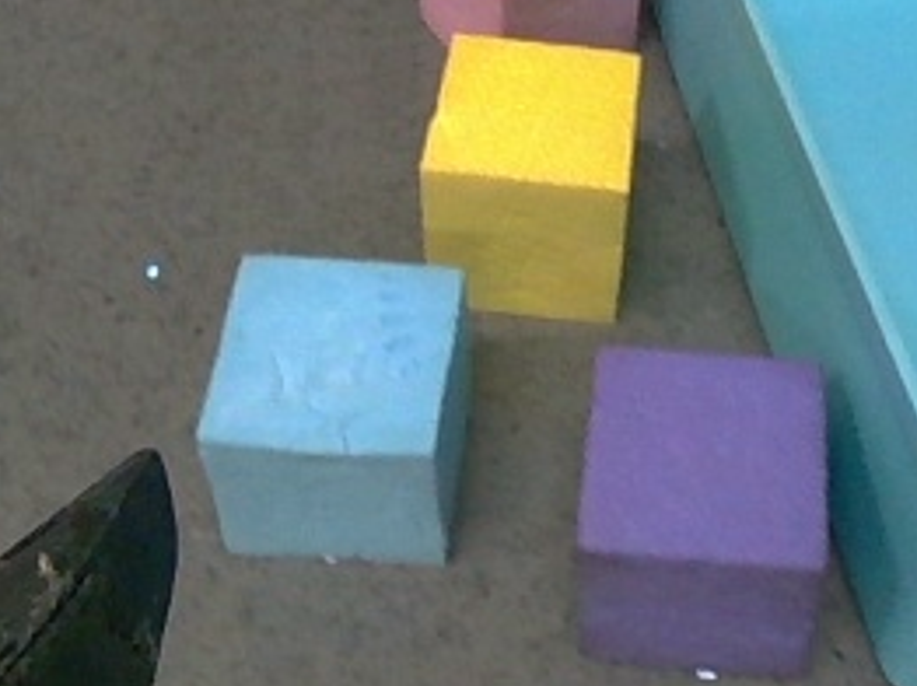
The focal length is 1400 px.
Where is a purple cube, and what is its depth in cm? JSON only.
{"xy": [701, 547], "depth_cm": 31.7}
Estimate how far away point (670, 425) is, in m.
0.339
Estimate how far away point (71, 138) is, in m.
0.471
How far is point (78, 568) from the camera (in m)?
0.083
